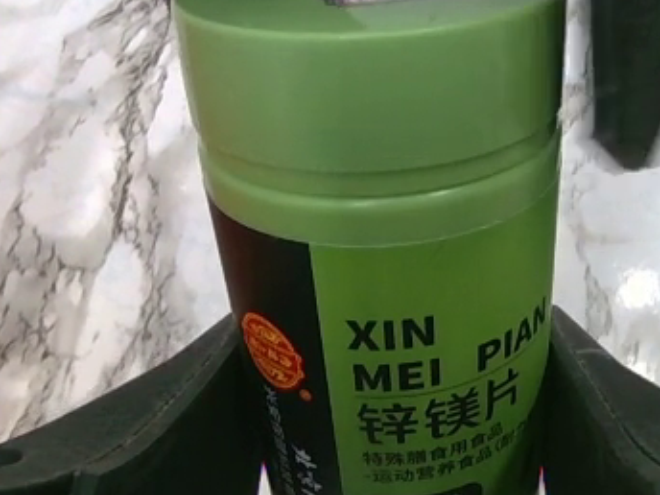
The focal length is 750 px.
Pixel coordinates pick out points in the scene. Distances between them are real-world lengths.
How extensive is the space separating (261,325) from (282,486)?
35mm

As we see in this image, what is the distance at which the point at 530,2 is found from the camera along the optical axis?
0.078 m

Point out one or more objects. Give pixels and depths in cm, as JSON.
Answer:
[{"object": "green bottle", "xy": [377, 144], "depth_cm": 7.9}]

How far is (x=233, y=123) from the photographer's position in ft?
0.282

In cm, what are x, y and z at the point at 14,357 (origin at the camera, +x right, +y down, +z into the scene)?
(-13.7, 4.8, 35.2)

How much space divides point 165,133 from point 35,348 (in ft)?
0.389

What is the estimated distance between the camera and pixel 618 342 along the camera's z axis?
327 mm

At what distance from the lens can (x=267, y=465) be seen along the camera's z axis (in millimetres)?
127

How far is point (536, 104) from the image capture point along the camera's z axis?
0.275 ft

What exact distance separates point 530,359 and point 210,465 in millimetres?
48

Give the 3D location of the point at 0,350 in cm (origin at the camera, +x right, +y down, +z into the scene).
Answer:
(-14.3, 4.5, 35.4)

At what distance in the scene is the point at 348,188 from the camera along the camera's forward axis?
0.272ft

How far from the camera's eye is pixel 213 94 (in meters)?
0.086

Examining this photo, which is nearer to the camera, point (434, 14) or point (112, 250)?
point (434, 14)

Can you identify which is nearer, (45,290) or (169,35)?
(45,290)

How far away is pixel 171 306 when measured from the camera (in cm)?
35.4

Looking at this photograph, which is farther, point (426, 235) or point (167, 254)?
point (167, 254)

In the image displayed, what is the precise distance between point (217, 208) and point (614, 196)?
0.299 metres
